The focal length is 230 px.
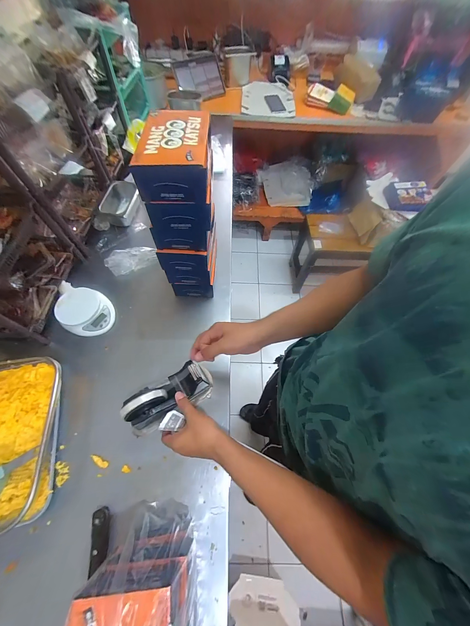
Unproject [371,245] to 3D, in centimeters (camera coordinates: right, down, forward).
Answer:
(77.1, -38.2, 128.1)

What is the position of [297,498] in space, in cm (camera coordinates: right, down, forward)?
(8.0, 23.9, 29.0)

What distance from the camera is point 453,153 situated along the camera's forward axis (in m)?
1.385

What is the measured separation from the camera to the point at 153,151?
0.342 meters

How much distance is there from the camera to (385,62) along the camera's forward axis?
1204 mm

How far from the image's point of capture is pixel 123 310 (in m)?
0.632

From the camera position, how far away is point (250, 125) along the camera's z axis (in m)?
1.226

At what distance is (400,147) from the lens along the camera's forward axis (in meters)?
1.404

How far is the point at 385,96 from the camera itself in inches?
48.43

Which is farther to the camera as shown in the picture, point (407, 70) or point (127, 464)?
point (407, 70)

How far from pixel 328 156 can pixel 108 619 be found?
2.202 meters

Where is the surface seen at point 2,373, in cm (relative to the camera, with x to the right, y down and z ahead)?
(-49.1, 12.7, 47.7)

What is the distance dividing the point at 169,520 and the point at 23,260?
2.526ft

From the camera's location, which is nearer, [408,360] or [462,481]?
[462,481]

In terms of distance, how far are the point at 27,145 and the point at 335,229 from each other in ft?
4.467

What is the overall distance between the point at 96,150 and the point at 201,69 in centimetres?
95.1

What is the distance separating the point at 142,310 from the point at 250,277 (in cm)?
124.9

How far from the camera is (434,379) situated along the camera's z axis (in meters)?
0.176

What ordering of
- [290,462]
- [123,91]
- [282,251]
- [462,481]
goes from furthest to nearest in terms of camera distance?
[282,251] > [123,91] > [290,462] > [462,481]

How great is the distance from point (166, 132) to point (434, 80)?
1774mm

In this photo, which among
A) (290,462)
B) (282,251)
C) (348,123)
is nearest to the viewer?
(290,462)

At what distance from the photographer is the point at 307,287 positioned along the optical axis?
1.765 meters

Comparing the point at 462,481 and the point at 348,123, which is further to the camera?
the point at 348,123
